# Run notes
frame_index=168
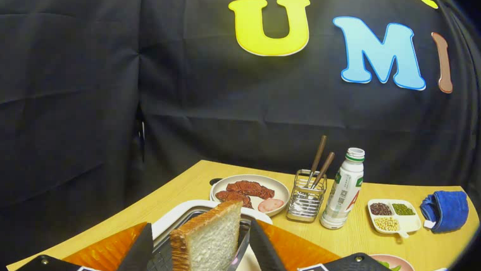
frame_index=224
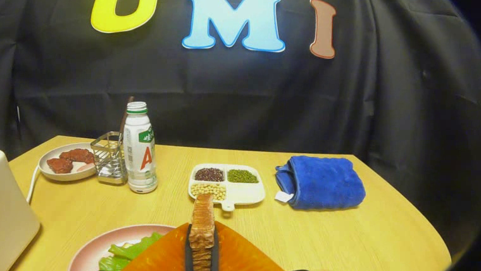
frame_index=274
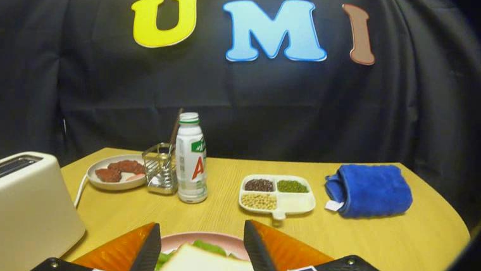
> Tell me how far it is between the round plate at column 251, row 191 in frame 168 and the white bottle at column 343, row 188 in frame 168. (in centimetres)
24 cm
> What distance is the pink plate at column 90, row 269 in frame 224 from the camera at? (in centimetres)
15 cm
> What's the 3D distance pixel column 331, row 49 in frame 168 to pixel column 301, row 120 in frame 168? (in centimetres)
34 cm
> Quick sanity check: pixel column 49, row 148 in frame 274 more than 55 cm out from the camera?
yes
